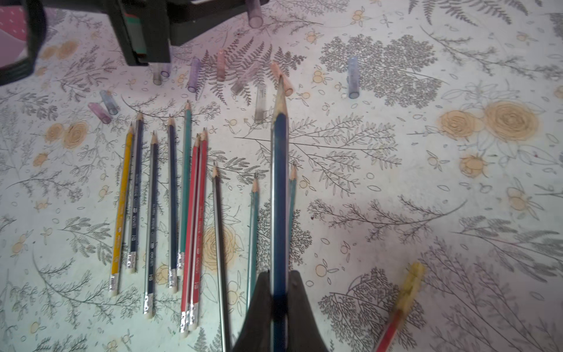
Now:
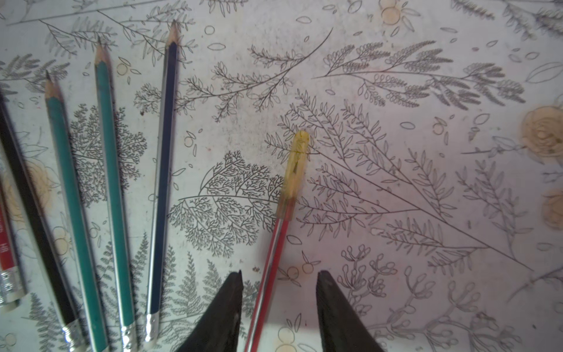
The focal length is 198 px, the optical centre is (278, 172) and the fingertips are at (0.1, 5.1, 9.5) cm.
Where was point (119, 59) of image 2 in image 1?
[302, 177]
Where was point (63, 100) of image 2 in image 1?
[259, 192]
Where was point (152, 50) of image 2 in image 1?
[327, 178]
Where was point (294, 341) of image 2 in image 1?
out of view
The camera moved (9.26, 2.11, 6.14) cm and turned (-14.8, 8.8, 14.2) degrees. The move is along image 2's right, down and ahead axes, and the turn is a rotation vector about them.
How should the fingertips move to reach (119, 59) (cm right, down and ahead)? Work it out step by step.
Same point in image 1: (302, 177)
Lens distortion: small
With the camera's turn undone = (302, 177) rotated by (14.8, -8.8, -14.2) degrees = (266, 123)
Disparity in x = 266 - 119 = 147 px
Pixels from centre = 266 - 278 = -12 px
Depth = (focal length * move right - pixels from centre * move ahead) / disparity = (198 * 9.26 - (-12) * 6.14) / 147 = (1833.48 - (-73.68)) / 147 = 1907.16 / 147 = 13.0 cm
Right of the camera: about -10.5 cm
Down from the camera: about -7.0 cm
Offset = (right, down, depth) - fingertips = (-10.5, -7.0, 13.0) - (0.1, 5.1, 9.5) = (-10.6, -12.1, 3.5) cm
Between the fingers? no
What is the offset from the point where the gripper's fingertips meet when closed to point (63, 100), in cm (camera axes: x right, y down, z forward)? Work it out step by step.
Same point in image 1: (259, 192)
Lens distortion: small
With the camera's turn undone = (259, 192) rotated by (14.8, -8.8, -14.2) degrees = (227, 149)
Disparity in x = 227 - 63 = 164 px
Pixels from centre = 227 - 278 = -51 px
Depth = (focal length * move right - pixels from centre * move ahead) / disparity = (198 * 9.26 - (-51) * 6.14) / 164 = (1833.48 - (-313.14)) / 164 = 2146.62 / 164 = 13.1 cm
Right of the camera: about -14.2 cm
Down from the camera: about -4.4 cm
Offset = (right, down, depth) - fingertips = (-14.2, -4.4, 13.1) - (0.1, 5.1, 9.5) = (-14.3, -9.5, 3.6) cm
Between the fingers? no
